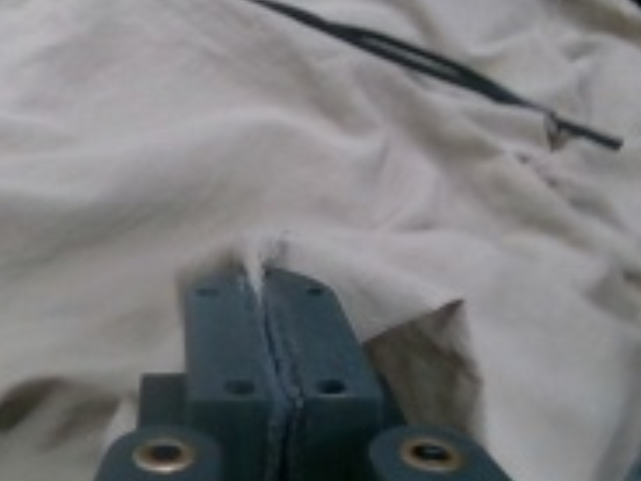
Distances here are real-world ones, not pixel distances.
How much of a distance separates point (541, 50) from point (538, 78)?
0.100 feet

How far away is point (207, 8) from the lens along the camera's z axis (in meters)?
0.354

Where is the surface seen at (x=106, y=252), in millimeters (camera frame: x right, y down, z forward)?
(-70, 4, 240)

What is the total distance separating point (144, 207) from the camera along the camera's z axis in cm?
25.8

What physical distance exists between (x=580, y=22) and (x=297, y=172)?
304mm

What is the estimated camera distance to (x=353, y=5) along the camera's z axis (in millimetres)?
445

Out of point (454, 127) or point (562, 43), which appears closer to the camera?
point (454, 127)

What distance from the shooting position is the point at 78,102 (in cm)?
29.2

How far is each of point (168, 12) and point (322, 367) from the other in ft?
0.969

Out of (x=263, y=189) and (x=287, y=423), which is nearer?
(x=287, y=423)

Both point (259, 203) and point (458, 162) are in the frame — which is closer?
point (259, 203)

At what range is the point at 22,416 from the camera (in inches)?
7.22

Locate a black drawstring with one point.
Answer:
[350, 33]

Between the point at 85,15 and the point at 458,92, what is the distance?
18.9cm

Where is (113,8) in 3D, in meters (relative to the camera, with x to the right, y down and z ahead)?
(-0.094, -0.105, 0.336)

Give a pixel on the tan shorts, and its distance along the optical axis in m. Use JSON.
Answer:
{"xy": [141, 113], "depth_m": 0.299}

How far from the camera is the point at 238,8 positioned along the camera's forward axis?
358mm

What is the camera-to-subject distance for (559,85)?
1.461 ft

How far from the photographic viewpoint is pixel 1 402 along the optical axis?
0.180 m
